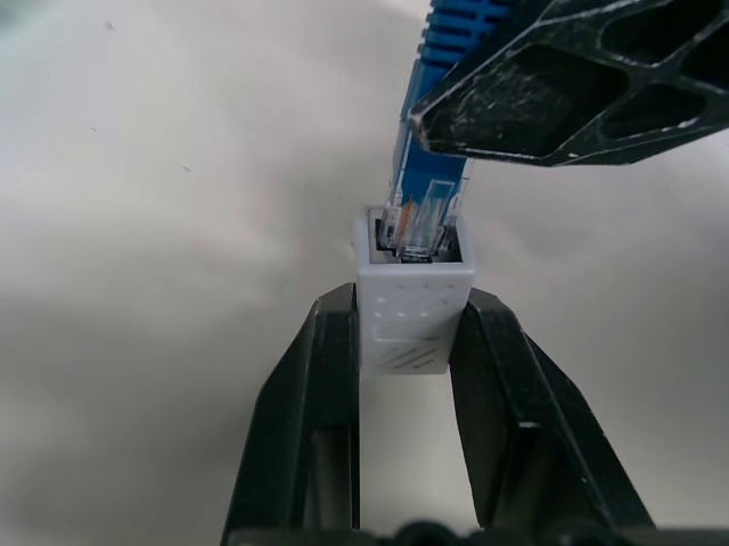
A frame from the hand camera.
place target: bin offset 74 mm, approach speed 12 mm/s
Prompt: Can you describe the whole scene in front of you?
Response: Your black gripper jaws hold a white boxy coupler with its opening facing a blue cable connector that has a clear plastic tip. Another black, scuffed gripper part reaches in from the upper right beside the blue connector. Behind everything is a plain, pale grey surface with a few dark specks.

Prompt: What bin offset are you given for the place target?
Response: 74 mm

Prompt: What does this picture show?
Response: A blue network cable connector with a clear plastic tip is lined up at the opening of a white plastic coupler held between black gripper jaws.

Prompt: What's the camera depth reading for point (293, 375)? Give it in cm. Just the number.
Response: 6.8

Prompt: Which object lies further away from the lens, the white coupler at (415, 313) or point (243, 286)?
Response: point (243, 286)

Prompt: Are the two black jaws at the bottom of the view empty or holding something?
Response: They are holding something between them.

